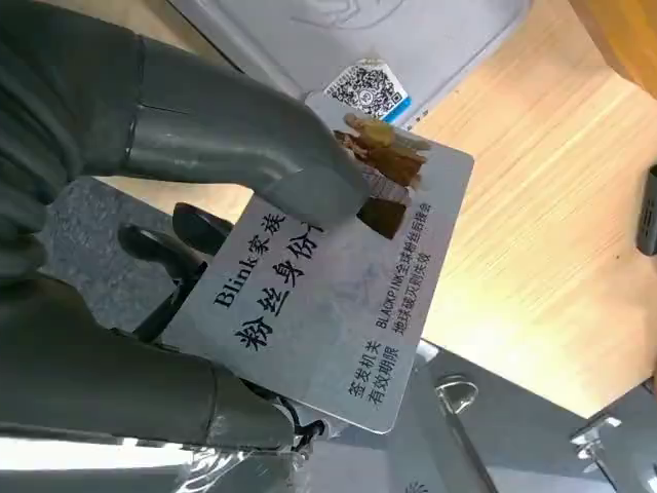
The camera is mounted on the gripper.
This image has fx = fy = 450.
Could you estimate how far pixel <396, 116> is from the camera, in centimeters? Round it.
12 cm.

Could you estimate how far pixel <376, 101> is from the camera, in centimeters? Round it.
11 cm.

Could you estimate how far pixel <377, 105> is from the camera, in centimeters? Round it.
12 cm.

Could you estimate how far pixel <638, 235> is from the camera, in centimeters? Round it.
28 cm.

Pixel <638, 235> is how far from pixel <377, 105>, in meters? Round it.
0.26 m.

